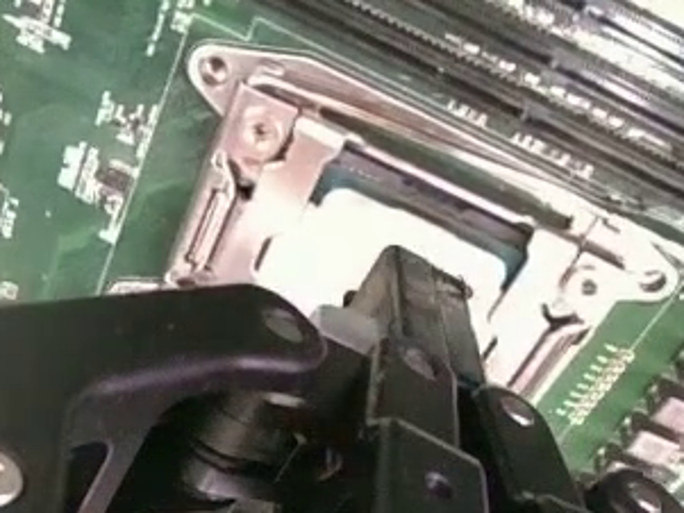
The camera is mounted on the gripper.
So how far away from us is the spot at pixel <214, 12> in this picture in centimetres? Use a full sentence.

From where the picture was taken, the spot at pixel <214, 12> is about 16.7 cm away.

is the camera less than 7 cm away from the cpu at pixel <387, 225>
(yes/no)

No.

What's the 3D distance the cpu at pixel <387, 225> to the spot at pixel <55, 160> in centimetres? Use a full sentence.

The distance of the cpu at pixel <387, 225> from the spot at pixel <55, 160> is about 6.9 cm.

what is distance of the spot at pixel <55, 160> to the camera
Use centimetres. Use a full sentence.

The camera sees the spot at pixel <55, 160> at a depth of 18.5 cm.

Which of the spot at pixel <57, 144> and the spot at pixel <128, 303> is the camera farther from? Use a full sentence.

Between the spot at pixel <57, 144> and the spot at pixel <128, 303>, the one lying at greater depth is the spot at pixel <57, 144>.

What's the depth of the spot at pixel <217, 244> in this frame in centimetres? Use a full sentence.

The distance between the camera and the spot at pixel <217, 244> comes out to 18.3 cm.

